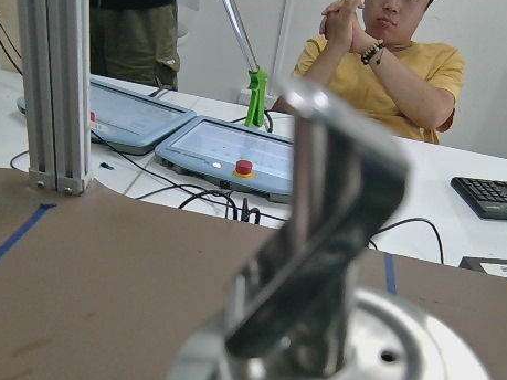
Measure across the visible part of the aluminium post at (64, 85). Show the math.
True span ≈ 6.4 cm
Endpoints: (24, 85), (88, 85)
Span in the image = 88 - 24 = 64 px
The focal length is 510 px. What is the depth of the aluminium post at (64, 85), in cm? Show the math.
Depth = focal length · true span / span in the image = 510 · 6.4 / 64 = 51.0 cm
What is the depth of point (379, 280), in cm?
57.0
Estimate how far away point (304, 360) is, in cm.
14.1
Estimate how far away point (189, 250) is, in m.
0.56
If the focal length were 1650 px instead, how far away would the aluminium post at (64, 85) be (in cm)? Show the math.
Depth = focal length · true span / span in the image = 1650 · 6.4 / 64 = 165.0 cm
